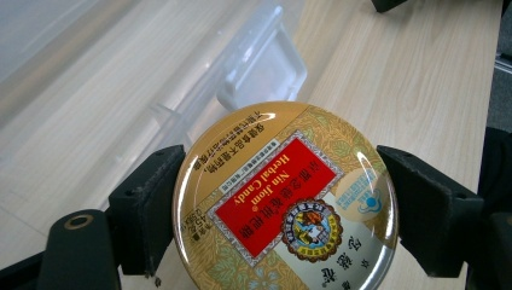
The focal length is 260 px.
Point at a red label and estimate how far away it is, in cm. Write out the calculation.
Position in the image: (296, 174)
Edge pixels: (235, 235), (315, 155)
Apparent span = sqrt((315 - 235)**2 + (235 - 155)**2) = 113 px
Real span ~ 3.4 cm
Depth = focal length * real span / apparent span = 260 * 3.4 / 113 = 7.8 cm
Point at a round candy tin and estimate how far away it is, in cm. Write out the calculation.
Position in the image: (285, 204)
Edge pixels: (175, 195), (393, 195)
Apparent span = 393 - 175 = 218 px
Real span ~ 6.5 cm
Depth = focal length * real span / apparent span = 260 * 6.5 / 218 = 7.8 cm
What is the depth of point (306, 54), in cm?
27.4
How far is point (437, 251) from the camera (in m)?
0.069
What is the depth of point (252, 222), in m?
0.075
